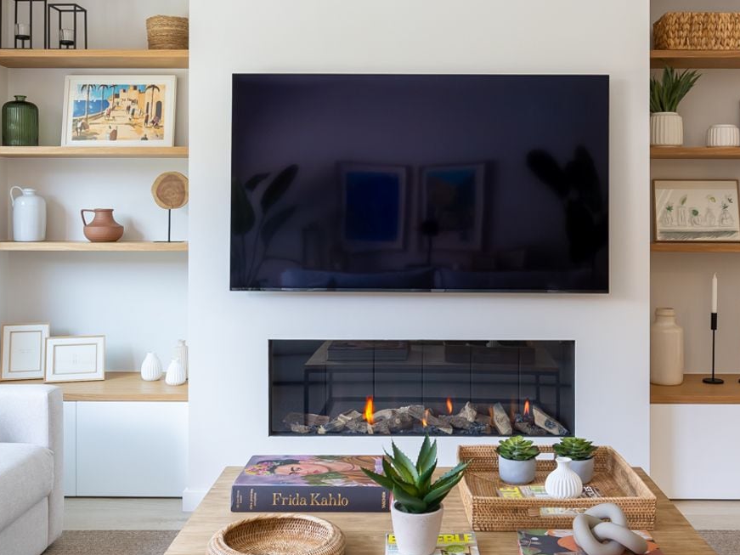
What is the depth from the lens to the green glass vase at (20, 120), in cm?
377.5
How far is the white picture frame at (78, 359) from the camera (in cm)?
377.1
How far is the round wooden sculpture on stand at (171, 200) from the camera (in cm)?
378.9
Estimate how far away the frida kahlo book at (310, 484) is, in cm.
218.2
